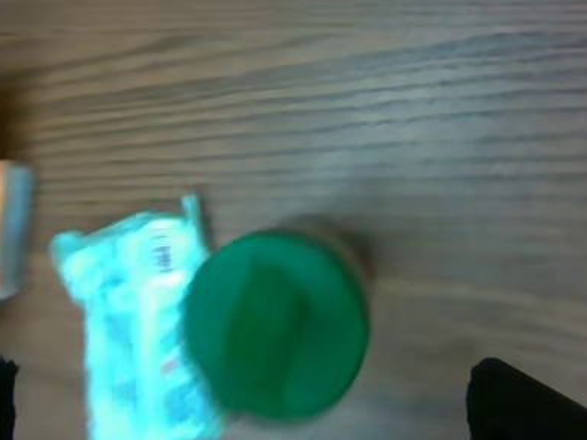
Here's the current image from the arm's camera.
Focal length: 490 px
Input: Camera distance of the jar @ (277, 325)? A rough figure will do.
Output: The jar @ (277, 325) has a depth from the camera of 17 centimetres.
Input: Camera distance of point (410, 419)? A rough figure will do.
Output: Point (410, 419) has a depth from the camera of 25 centimetres.
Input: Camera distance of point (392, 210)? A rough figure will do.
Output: Point (392, 210) has a depth from the camera of 24 centimetres.
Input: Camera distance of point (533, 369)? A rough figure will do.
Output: Point (533, 369) has a depth from the camera of 24 centimetres.
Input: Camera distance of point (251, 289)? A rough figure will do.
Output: Point (251, 289) has a depth from the camera of 17 centimetres.
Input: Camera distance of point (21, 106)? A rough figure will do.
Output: Point (21, 106) has a depth from the camera of 27 centimetres.
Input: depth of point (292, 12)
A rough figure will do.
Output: From the look of it, point (292, 12) is 25 centimetres from the camera.
